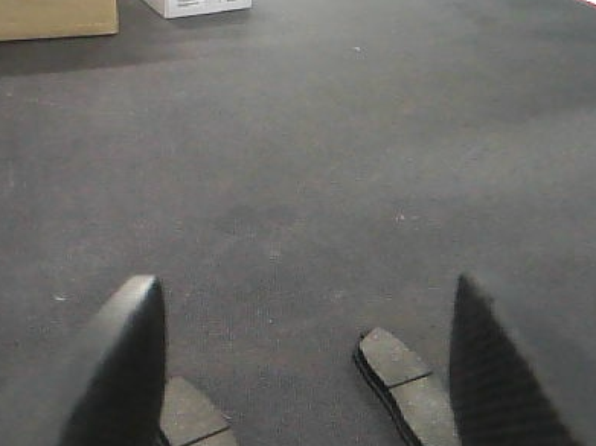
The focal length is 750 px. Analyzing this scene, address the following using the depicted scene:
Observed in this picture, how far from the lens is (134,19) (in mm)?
1067

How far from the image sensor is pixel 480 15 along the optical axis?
1.14 meters

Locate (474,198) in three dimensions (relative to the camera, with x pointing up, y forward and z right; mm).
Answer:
(22, 669, 157)

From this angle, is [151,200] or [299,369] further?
[151,200]

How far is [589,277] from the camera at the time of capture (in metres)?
0.57

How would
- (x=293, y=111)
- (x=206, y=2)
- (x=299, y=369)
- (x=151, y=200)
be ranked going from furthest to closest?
(x=206, y=2) → (x=293, y=111) → (x=151, y=200) → (x=299, y=369)

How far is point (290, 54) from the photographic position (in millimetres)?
971

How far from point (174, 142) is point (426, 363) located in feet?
1.19

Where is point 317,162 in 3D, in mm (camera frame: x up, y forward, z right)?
(58, 716, 19)

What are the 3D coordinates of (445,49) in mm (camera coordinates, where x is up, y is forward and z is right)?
(238, 1010, 203)

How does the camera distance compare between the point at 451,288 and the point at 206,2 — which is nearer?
the point at 451,288

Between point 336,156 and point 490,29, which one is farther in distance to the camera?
point 490,29

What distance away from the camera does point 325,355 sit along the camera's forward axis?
49.8 centimetres

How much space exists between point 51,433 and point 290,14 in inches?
43.06

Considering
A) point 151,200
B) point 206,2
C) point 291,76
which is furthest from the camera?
point 206,2

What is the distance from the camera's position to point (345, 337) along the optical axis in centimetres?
51.2

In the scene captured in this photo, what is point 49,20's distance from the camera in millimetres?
969

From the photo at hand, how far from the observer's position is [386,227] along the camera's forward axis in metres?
0.62

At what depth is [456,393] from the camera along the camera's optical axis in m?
0.12

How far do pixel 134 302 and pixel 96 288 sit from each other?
1.510 feet

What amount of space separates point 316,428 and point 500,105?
521mm

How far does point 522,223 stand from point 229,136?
0.30 m

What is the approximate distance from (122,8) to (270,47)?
272 mm
